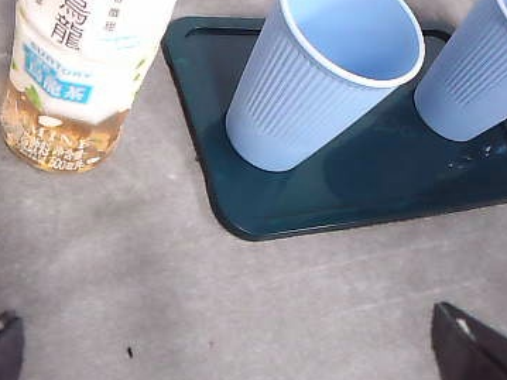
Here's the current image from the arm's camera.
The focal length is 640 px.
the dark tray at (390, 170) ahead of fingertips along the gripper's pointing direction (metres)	0.302
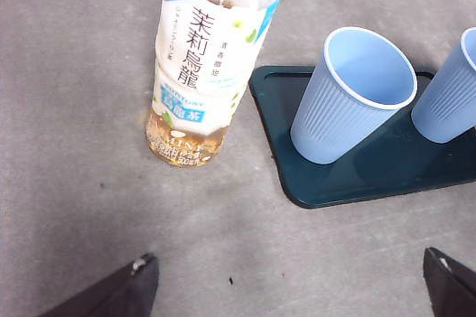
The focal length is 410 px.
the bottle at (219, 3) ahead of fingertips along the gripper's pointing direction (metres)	0.130
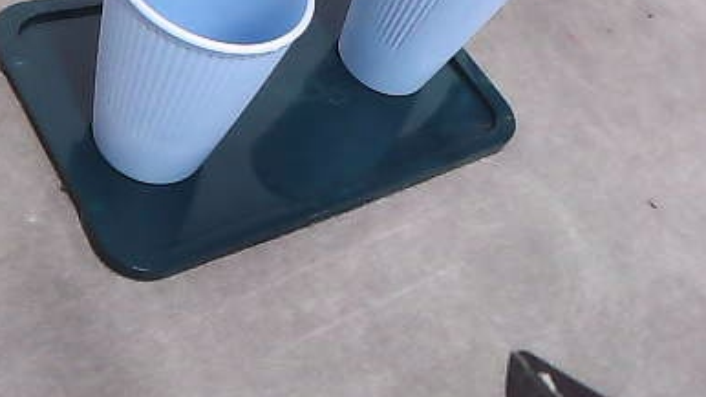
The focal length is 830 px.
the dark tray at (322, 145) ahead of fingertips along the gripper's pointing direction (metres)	0.311
